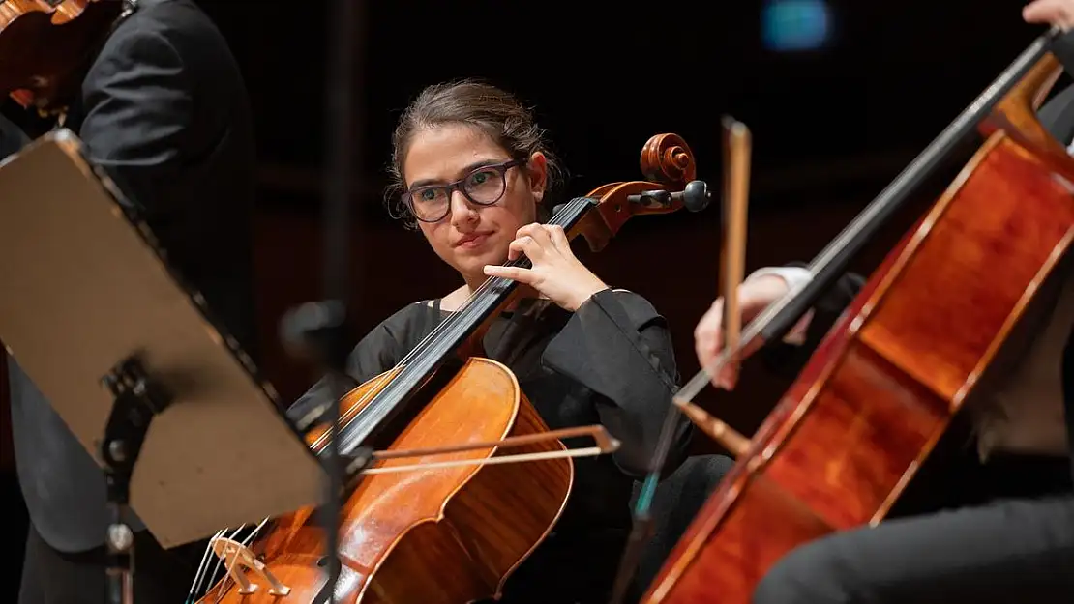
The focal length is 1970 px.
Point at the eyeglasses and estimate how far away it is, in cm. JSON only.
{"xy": [469, 186], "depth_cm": 214.8}
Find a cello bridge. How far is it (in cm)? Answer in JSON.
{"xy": [244, 563], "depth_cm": 194.4}
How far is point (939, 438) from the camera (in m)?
1.669
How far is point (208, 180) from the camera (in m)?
2.256
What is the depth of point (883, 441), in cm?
167.2
